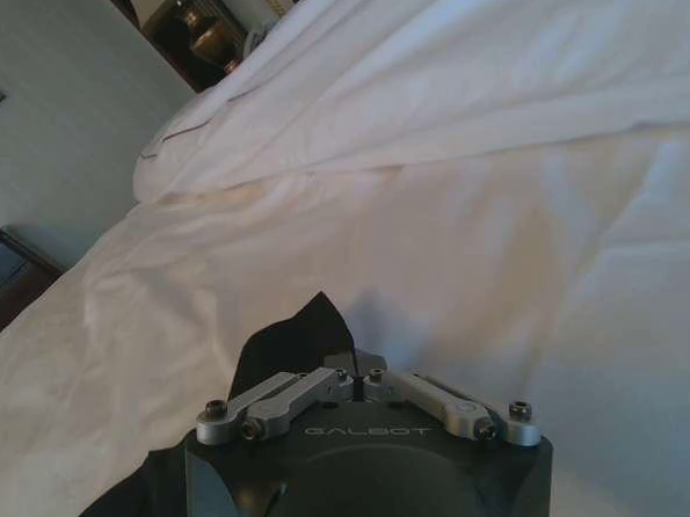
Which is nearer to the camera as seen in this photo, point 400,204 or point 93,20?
point 400,204

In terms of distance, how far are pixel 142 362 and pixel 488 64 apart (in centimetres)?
39.1

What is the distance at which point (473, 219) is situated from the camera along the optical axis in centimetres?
27.9

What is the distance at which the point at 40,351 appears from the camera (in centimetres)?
73.6

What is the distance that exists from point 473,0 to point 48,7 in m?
3.424

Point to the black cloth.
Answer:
(306, 330)

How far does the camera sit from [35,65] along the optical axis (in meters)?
2.755

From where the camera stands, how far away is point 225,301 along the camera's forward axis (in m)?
0.406

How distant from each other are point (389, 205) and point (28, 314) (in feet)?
3.711

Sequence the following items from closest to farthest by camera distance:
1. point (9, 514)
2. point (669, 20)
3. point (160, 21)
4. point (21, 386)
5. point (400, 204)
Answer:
point (669, 20), point (400, 204), point (9, 514), point (21, 386), point (160, 21)

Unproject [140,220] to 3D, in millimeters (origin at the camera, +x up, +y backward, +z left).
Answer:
(77, -912, 417)

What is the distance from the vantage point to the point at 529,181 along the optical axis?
268 mm

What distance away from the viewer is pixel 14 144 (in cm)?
273.3

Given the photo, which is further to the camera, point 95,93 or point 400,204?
point 95,93

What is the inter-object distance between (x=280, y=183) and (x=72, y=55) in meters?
3.103

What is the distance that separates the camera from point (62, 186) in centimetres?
289.1

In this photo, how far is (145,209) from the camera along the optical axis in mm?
1089

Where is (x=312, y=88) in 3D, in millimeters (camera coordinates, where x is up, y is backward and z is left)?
(165, -438, 32)
